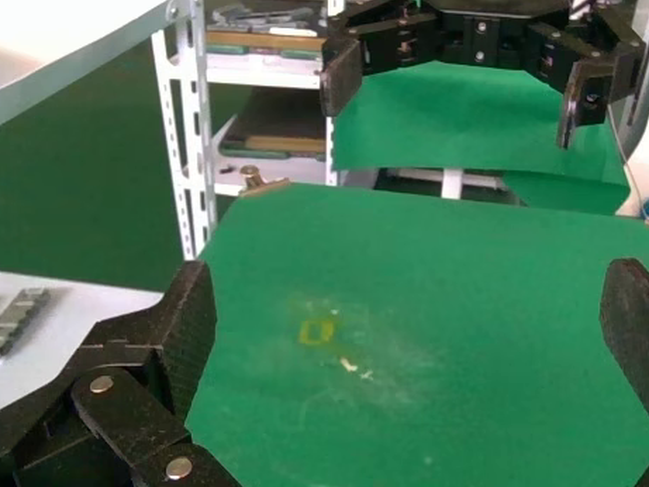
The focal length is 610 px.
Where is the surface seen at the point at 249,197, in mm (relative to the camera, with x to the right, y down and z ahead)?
(-95, -59, 803)

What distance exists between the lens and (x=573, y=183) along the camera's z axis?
4.673 feet

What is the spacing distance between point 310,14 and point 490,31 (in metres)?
1.661

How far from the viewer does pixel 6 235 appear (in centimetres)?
226.5

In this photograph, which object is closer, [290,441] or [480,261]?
[290,441]

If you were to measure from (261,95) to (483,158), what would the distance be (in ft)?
3.147

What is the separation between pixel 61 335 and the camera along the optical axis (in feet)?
2.467

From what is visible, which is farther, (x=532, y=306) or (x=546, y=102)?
(x=546, y=102)

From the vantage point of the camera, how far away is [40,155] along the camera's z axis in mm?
2727

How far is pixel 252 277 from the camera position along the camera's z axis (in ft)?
2.202

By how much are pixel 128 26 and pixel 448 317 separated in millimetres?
403

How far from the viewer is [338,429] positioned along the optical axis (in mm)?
512

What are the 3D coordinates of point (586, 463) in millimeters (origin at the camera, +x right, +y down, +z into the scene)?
(214, 180, 487)

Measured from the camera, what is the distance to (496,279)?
0.677 meters

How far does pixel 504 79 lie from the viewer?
54.77 inches

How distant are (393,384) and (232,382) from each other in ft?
0.471

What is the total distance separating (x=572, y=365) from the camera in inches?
22.61

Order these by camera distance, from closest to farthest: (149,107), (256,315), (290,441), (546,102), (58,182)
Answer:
(290,441) < (256,315) < (546,102) < (58,182) < (149,107)

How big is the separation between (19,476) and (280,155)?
1.808 m

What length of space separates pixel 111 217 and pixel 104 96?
1179 mm

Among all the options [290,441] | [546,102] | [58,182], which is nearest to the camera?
[290,441]

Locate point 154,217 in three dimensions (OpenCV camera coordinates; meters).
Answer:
(-0.640, -0.099, 2.361)
